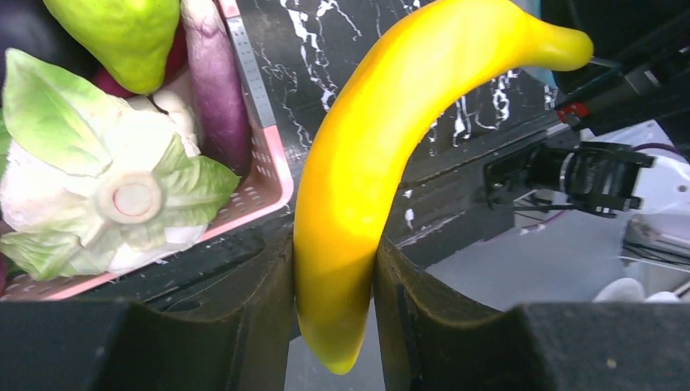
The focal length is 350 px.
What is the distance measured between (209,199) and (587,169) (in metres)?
0.429

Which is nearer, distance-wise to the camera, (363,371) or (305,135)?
(305,135)

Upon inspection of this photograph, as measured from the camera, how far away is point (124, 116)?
0.686ft

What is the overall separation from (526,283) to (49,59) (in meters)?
0.664

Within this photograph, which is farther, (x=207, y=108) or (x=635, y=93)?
(x=207, y=108)

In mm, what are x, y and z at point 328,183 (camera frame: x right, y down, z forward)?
(-3, -5, 110)

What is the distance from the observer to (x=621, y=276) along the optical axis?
0.715m

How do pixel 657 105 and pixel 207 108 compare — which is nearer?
pixel 657 105

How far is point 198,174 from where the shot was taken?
0.786ft

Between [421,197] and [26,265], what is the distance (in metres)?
0.389

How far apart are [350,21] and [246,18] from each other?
4.21 inches

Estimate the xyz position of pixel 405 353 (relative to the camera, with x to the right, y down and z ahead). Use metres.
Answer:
(0.014, 0.032, 0.072)

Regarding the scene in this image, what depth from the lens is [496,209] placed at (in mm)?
516

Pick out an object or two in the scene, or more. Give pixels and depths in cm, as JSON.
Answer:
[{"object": "pink basket", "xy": [269, 180], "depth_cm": 30.1}, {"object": "green pear", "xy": [123, 33], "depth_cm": 20.2}]

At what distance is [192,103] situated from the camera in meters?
0.271

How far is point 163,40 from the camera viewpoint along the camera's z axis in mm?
222

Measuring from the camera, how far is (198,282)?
370 millimetres

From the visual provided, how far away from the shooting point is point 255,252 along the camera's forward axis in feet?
1.262
